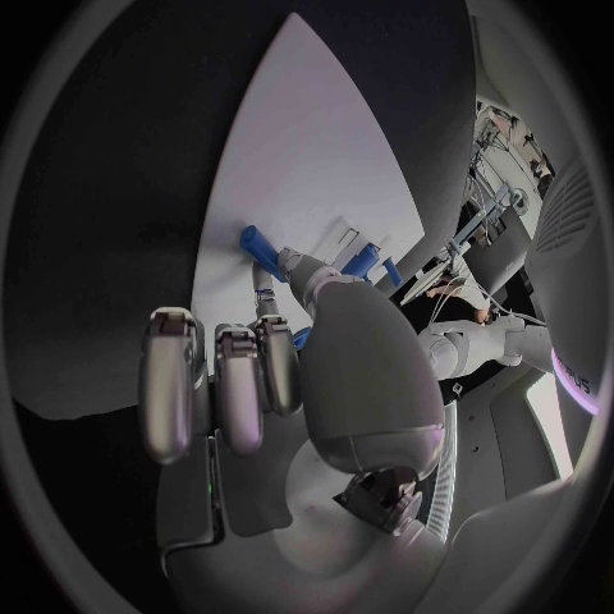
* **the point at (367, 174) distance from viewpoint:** 4.8 inches.
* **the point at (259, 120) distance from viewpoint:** 2.4 inches.
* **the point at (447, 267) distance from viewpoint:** 49.2 inches.
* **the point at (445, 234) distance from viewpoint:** 16.7 inches.
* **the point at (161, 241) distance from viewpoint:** 3.3 inches.
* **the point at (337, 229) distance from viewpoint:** 6.1 inches.
